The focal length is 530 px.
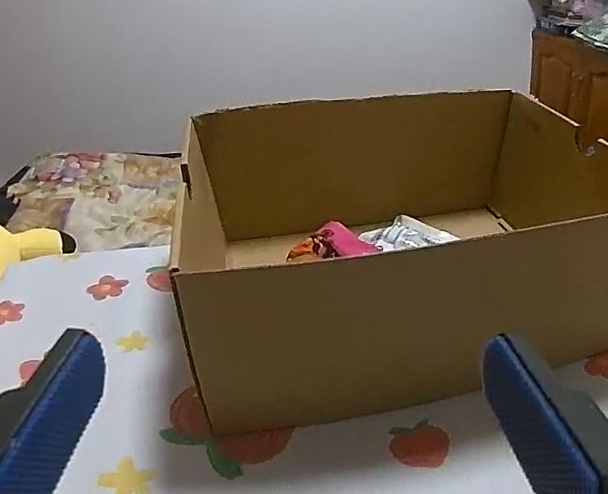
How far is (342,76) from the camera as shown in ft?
6.906

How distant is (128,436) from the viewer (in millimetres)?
294

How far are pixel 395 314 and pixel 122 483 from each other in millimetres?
177

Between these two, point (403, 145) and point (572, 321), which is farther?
point (403, 145)

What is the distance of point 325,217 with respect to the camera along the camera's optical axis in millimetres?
486

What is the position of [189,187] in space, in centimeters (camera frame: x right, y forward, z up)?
(-7.4, 33.4, 3.8)

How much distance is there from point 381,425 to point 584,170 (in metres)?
0.246

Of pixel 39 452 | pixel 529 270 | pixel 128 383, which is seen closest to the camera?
pixel 39 452

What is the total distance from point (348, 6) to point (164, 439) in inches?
78.47

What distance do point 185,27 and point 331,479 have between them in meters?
1.976

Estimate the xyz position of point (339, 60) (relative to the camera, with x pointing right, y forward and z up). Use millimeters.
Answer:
(148, 2065, 764)

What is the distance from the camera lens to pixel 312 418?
297mm

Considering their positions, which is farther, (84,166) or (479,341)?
(84,166)

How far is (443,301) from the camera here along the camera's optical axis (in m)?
0.260

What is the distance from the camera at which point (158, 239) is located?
1063mm

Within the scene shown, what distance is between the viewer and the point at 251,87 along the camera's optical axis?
6.818 feet

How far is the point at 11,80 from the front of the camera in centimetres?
190.3

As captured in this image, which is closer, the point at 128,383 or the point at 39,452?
the point at 39,452

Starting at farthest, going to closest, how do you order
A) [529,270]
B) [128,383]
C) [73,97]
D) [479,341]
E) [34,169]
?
[73,97]
[34,169]
[128,383]
[479,341]
[529,270]

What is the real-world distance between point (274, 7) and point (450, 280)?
192.9 cm

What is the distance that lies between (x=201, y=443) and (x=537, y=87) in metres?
2.314

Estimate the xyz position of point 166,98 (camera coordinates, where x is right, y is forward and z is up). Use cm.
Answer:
(-56.7, 205.1, 60.6)

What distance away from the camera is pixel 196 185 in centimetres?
36.5
